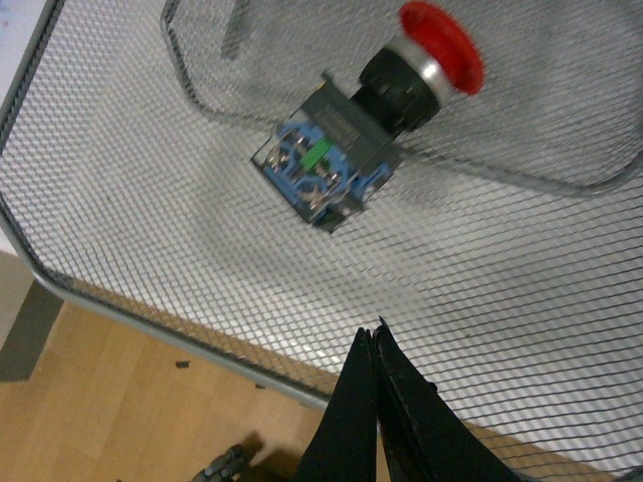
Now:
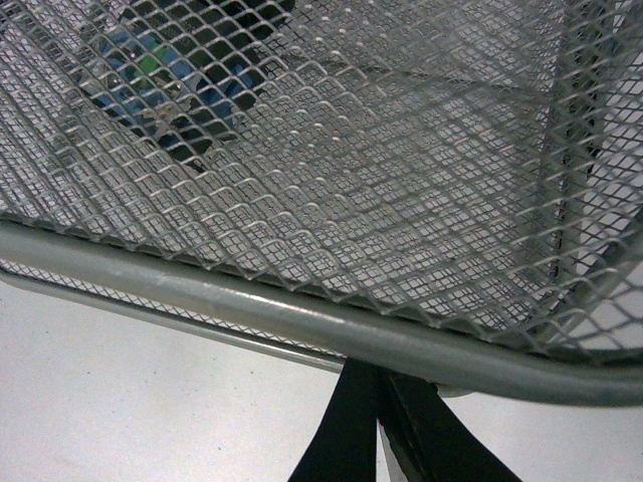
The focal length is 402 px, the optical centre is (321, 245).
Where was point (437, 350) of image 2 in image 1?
out of view
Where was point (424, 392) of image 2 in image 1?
on the gripper
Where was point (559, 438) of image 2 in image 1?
out of view
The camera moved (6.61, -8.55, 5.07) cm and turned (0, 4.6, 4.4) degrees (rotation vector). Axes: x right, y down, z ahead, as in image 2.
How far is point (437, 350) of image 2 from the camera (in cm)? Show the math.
Same point in image 1: out of view, so can't triangulate
Estimated depth ≈ 7.2 cm
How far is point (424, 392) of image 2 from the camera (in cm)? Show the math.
Same point in image 1: it moves with the camera, so can't triangulate
Estimated depth ≈ 7.3 cm
